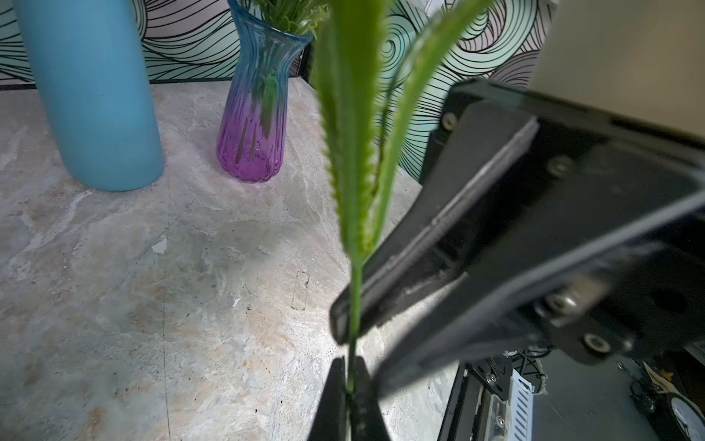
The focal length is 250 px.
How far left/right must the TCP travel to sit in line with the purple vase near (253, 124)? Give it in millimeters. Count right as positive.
-136
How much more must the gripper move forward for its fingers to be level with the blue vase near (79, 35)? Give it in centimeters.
19.1
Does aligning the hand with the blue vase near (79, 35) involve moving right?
no
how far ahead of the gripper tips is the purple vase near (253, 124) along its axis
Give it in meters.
0.318
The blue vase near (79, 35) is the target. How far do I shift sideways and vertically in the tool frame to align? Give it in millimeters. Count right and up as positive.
[-226, 128]
